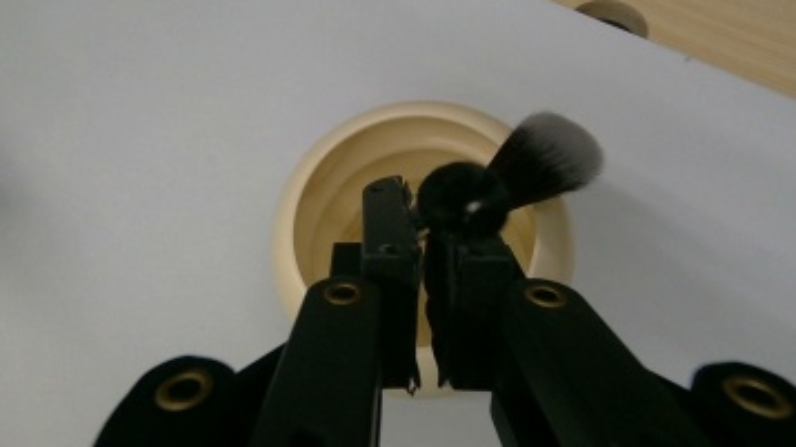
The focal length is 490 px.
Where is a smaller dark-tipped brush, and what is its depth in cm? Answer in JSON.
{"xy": [545, 163], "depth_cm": 12.7}
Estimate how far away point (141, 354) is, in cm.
26.0
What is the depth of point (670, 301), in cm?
21.6
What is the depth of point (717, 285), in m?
0.214
